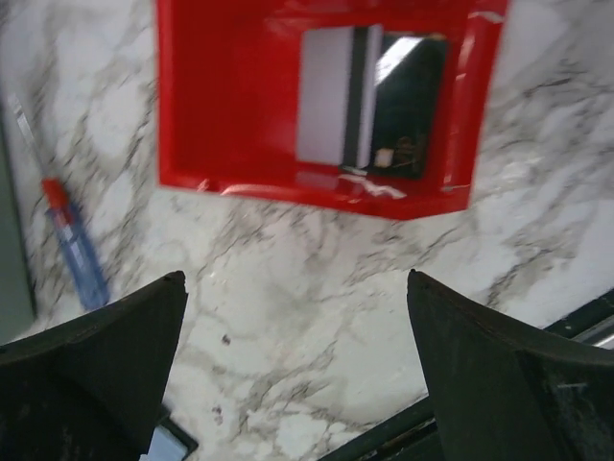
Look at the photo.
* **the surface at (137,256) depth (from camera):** 0.33 metres
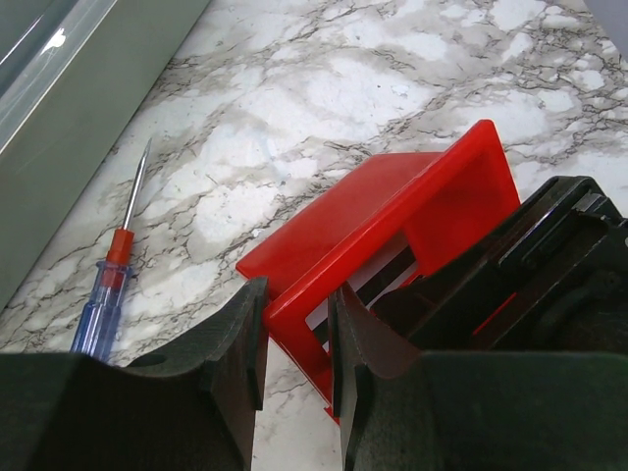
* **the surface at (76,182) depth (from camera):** 0.27 metres
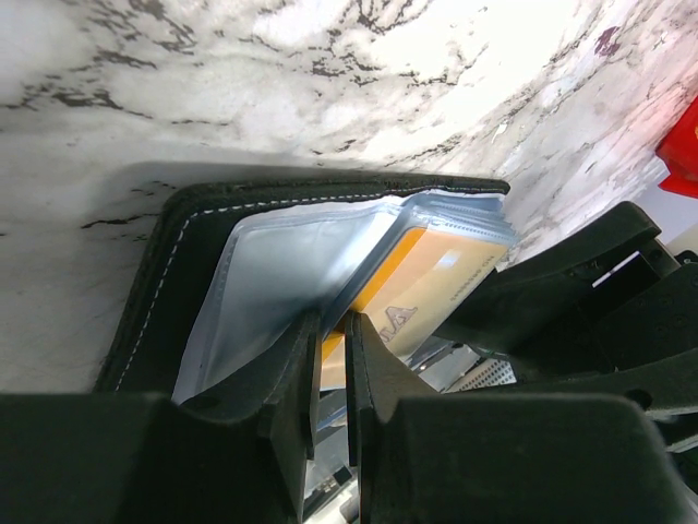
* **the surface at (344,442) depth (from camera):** 0.52 metres
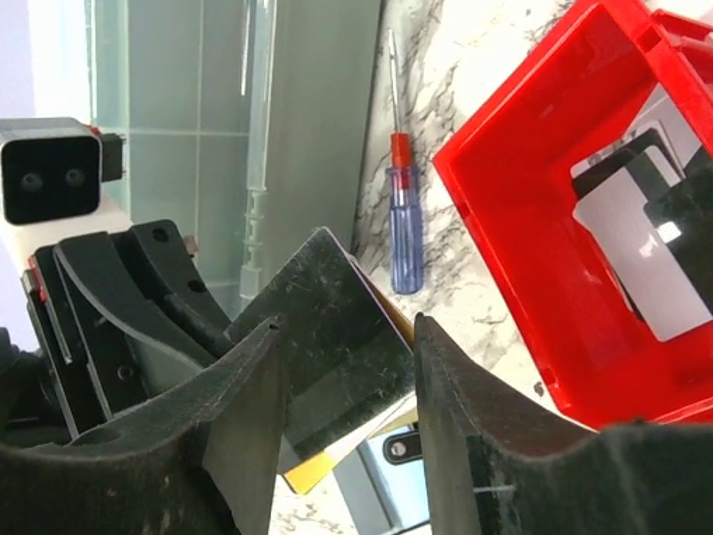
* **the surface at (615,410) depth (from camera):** 0.25 metres
